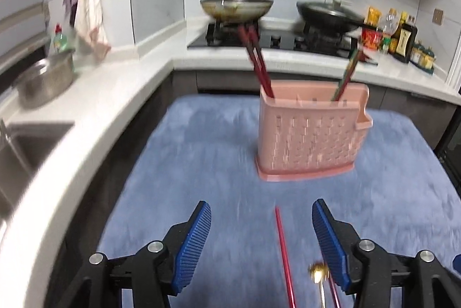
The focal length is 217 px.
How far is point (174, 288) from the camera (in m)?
0.060
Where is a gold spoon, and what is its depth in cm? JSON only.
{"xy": [322, 299], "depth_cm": 21.7}
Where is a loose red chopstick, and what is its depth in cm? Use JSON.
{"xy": [288, 285], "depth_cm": 23.3}
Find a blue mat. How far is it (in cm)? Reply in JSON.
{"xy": [197, 164], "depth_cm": 37.6}
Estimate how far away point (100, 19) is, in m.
0.497
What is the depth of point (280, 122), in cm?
28.5
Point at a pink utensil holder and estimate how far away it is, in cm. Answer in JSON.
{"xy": [309, 136], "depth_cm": 31.0}
